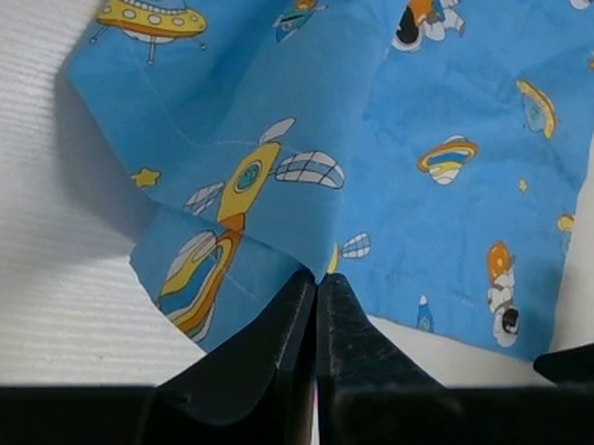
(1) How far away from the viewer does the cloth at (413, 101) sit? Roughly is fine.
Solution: 16 in
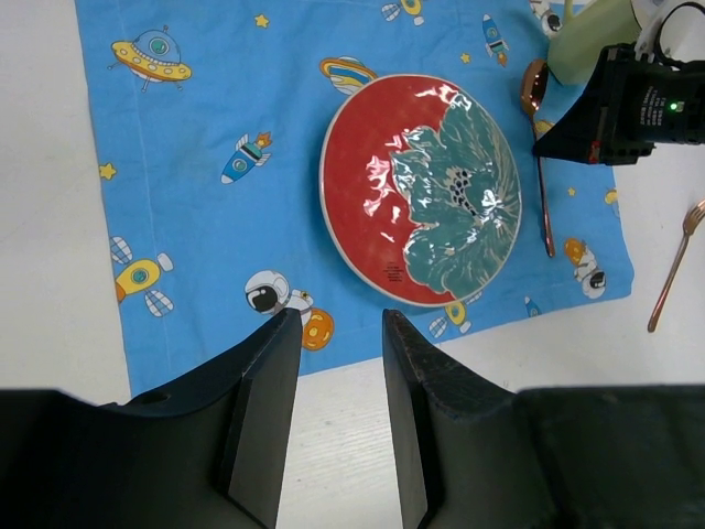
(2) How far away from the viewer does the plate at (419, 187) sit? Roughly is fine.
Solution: 16 in
